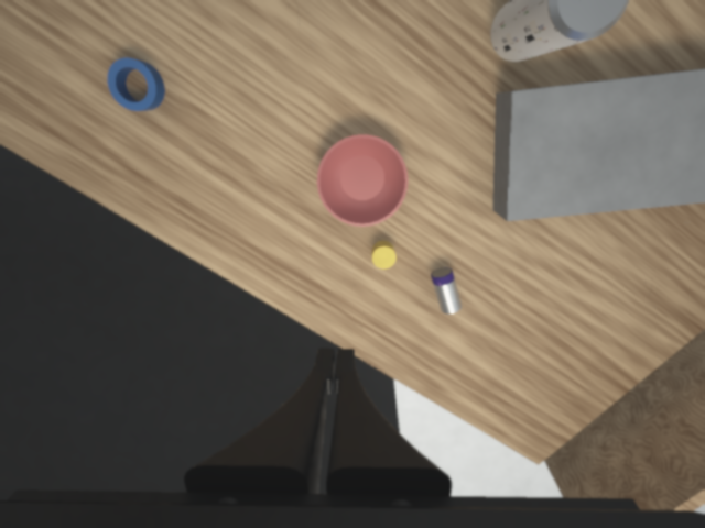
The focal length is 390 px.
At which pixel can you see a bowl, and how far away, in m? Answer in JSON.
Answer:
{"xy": [362, 180], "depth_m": 0.428}

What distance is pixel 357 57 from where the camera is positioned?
1.270 feet

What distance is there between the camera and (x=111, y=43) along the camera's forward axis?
388mm

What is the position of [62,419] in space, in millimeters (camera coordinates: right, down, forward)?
(-405, 218, 542)

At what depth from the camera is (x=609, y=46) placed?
378mm

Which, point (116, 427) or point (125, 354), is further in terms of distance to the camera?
point (125, 354)

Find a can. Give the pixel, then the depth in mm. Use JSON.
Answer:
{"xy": [550, 25], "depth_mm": 266}

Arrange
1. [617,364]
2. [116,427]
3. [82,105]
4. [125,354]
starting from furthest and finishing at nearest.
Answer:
[125,354] → [116,427] → [617,364] → [82,105]

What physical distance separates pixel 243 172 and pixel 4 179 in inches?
30.63

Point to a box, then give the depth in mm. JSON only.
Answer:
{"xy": [600, 146], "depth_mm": 367}

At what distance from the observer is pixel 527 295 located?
1.571 ft

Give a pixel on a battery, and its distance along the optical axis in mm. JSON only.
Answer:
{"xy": [446, 290], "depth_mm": 451}

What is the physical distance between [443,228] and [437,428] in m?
1.40

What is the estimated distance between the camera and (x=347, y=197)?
17.09 inches

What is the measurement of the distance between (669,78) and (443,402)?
43.8 centimetres

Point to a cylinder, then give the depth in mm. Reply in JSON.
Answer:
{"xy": [383, 254], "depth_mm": 440}

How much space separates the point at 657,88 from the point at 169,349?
81.5 cm

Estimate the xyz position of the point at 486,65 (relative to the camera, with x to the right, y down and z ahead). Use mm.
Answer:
(133, -198, 387)

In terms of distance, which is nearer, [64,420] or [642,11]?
[642,11]

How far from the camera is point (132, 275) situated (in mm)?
856

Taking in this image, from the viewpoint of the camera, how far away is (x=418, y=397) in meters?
1.56

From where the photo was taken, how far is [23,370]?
56.3 centimetres
